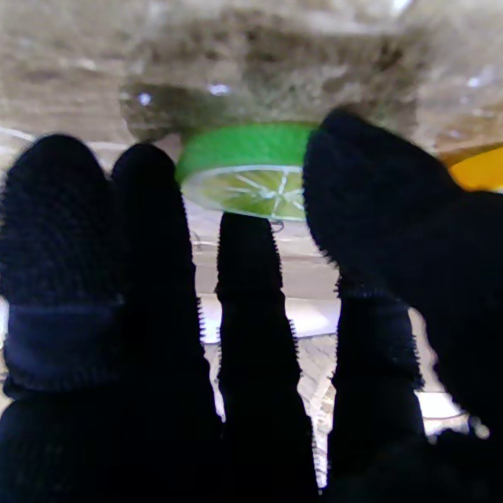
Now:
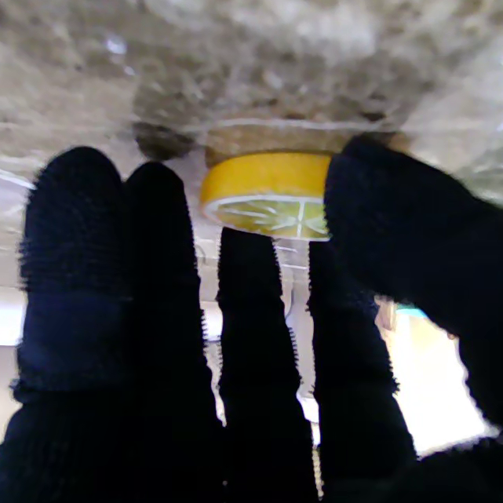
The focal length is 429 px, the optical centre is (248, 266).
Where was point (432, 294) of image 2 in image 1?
on the gripper
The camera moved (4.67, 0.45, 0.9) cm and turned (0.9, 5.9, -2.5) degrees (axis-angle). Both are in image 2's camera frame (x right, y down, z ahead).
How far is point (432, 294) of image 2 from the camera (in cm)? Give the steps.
In image 1: it moves with the camera, so can't triangulate
Depth by eye ≈ 6.5 cm
